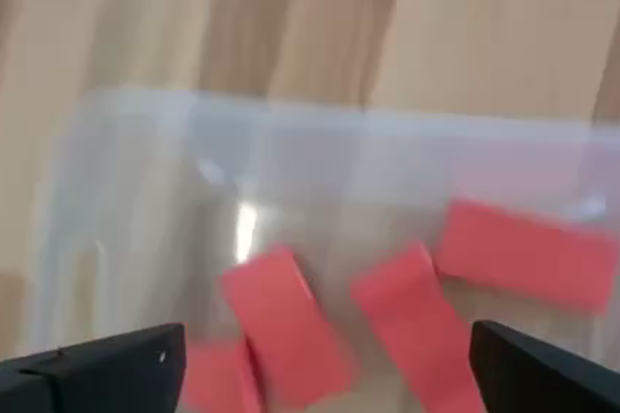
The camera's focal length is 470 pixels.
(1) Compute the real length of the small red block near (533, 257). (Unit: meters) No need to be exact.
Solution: 0.06 meters, roughly.
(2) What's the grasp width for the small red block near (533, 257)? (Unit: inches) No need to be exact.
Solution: Best guess: 1 inch.
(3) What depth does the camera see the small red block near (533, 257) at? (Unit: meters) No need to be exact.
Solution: About 0.17 meters.
